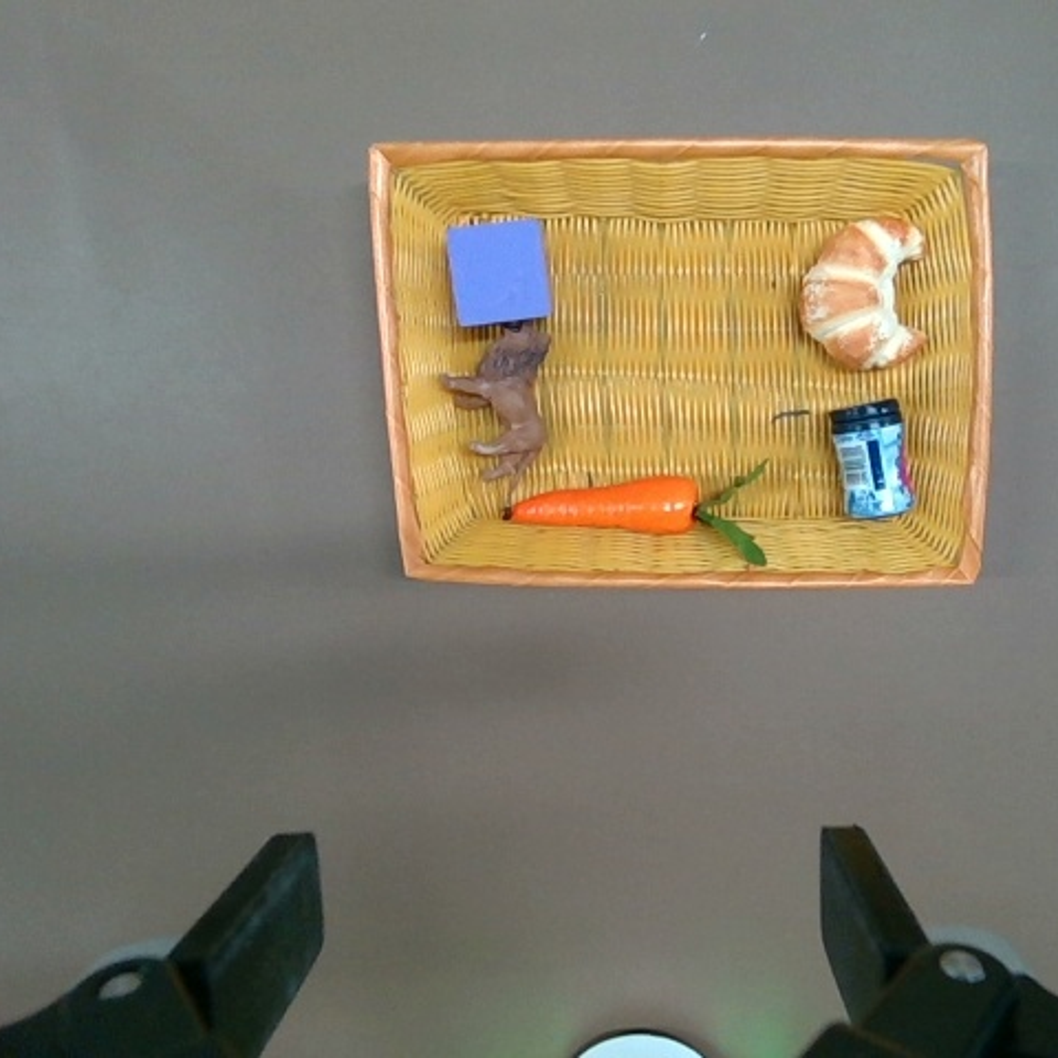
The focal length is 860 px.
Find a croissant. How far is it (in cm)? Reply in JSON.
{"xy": [847, 296], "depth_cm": 55.8}
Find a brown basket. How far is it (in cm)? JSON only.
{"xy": [679, 243], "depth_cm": 59.8}
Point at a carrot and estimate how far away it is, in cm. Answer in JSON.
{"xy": [660, 505], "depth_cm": 59.6}
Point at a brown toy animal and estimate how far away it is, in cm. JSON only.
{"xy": [503, 384], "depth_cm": 58.8}
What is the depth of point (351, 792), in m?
0.667
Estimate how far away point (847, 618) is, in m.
0.638
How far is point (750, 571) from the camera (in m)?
0.574
